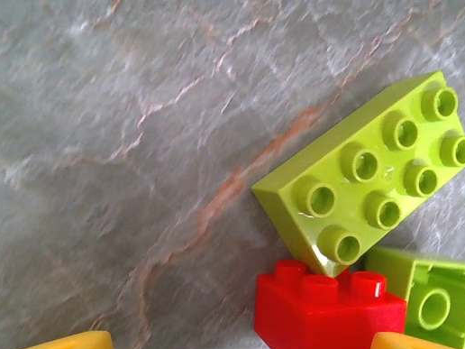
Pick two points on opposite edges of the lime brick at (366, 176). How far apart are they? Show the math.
Physical size ≈ 6.4 cm
Edge pixels: (283, 238), (456, 112)
Size in the image = sqrt((456 - 283)^2 + (238 - 112)^2) = 214 px
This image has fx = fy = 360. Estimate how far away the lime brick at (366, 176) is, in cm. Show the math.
Distance from the camera = focal length * physical size / size in the image = 360 * 6.4 / 214 = 10.8 cm
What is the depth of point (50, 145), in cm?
8.9
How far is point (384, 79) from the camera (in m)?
0.120
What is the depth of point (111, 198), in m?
0.096
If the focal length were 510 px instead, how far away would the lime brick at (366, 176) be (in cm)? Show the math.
Distance from the camera = focal length * physical size / size in the image = 510 * 6.4 / 214 = 15.3 cm
